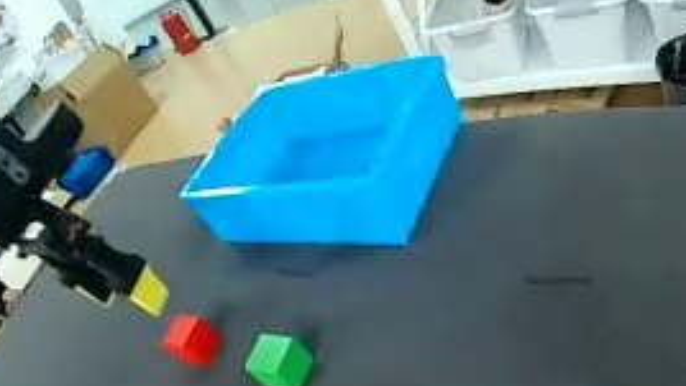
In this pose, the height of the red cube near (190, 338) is 2.8 cm.
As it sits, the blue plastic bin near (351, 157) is 7.2 cm tall.
